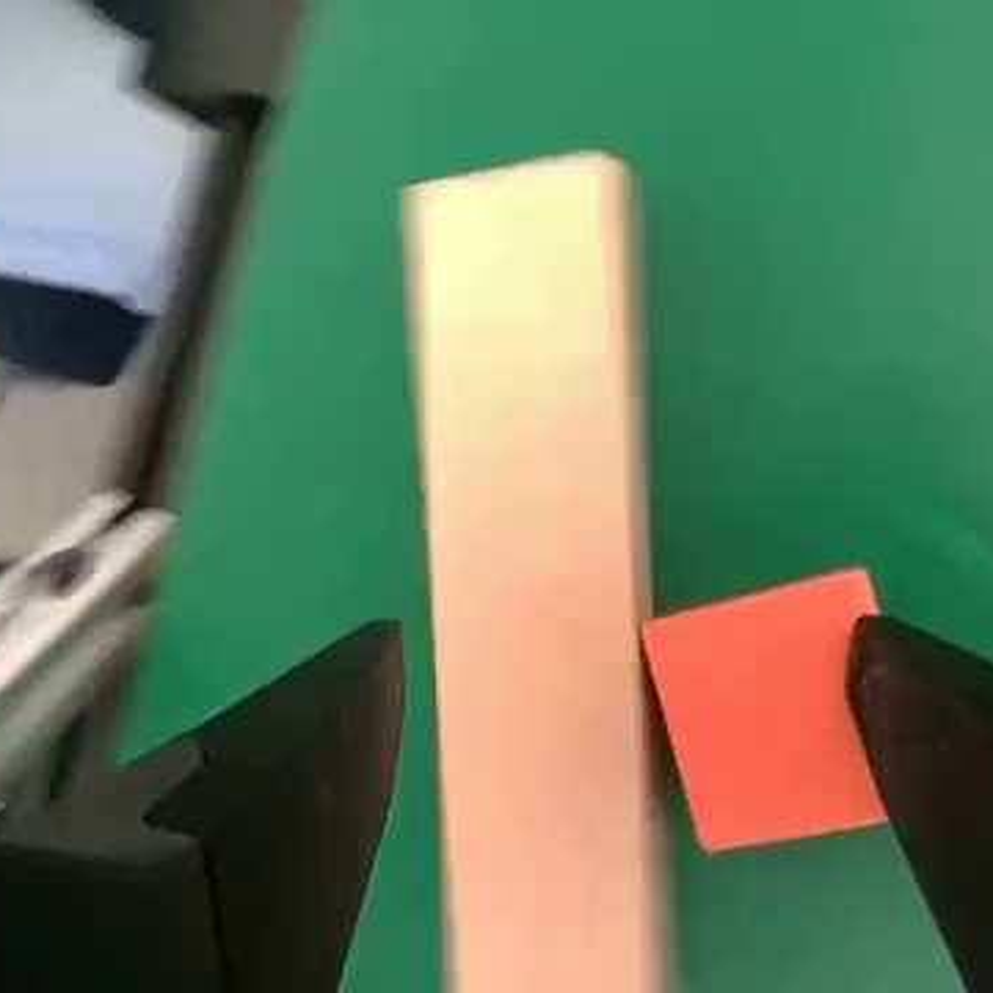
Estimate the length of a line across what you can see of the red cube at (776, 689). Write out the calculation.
True size: about 3.0 cm
Opposite edges: (753, 594), (814, 838)
Size in the image = sqrt((814 - 753)^2 + (838 - 594)^2) = 252 px
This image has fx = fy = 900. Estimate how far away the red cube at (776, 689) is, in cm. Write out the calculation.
Depth = focal length * true size / size in the image = 900 * 3.0 / 252 = 10.7 cm
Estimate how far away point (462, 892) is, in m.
0.123
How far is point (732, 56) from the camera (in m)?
0.131
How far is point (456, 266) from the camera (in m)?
0.125
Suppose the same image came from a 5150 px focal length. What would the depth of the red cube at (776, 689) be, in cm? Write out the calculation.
Depth = focal length * true size / size in the image = 5150 * 3.0 / 252 = 61.3 cm
